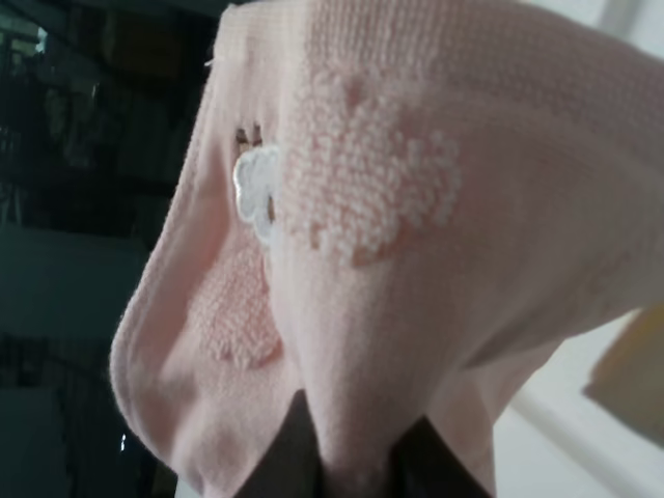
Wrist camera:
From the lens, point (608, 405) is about 26 centimeters away.
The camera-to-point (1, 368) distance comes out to 242 centimeters.
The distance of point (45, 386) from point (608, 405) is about 260 centimeters.
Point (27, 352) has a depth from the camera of 246 centimeters.
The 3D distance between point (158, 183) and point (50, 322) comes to 70 centimeters.
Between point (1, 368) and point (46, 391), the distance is 19 centimeters.
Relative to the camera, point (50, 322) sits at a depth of 250 centimeters.
